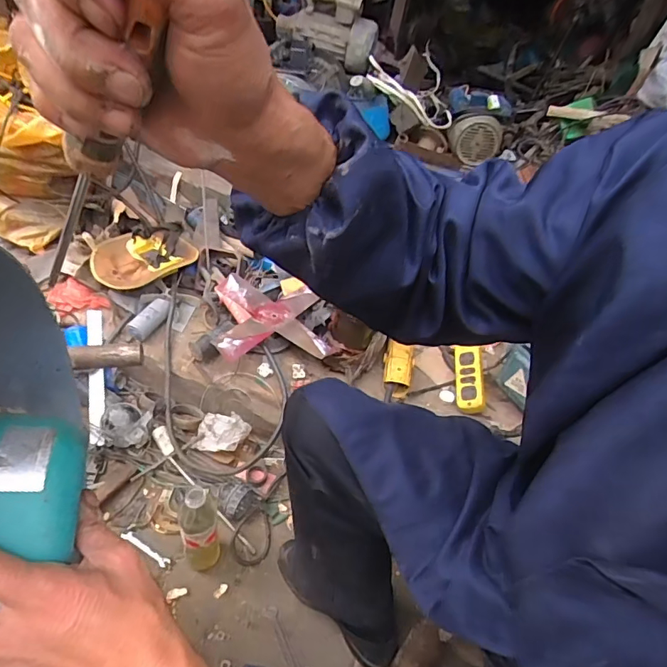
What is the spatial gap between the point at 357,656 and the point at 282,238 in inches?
31.86

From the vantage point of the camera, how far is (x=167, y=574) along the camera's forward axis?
870 mm

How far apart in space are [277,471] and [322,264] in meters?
0.863

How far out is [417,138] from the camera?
1576mm

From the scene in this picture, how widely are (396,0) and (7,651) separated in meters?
2.363

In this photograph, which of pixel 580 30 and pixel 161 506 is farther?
pixel 580 30

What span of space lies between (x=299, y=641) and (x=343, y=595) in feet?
0.586

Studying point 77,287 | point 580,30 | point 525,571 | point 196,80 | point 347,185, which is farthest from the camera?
point 580,30

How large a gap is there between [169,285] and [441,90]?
6.310ft

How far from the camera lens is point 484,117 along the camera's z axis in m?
1.531

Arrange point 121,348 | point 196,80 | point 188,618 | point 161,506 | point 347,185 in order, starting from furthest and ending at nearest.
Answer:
point 161,506 > point 188,618 > point 121,348 > point 347,185 > point 196,80

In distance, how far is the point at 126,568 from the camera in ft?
1.025

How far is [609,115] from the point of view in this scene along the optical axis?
153.8 centimetres

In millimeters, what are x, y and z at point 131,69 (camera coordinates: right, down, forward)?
(-77, -101, 178)

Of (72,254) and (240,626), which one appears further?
(72,254)

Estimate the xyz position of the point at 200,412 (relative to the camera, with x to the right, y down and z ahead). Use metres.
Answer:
(-0.328, 0.195, 1.150)

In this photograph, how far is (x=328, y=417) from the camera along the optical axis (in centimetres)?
57.1

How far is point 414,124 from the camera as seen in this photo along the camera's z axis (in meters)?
1.545

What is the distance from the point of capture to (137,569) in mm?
315

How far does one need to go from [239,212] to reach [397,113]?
1.375m

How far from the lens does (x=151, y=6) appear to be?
0.171 m

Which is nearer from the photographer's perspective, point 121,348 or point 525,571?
point 525,571

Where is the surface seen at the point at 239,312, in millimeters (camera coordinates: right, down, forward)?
(-223, -50, 1113)
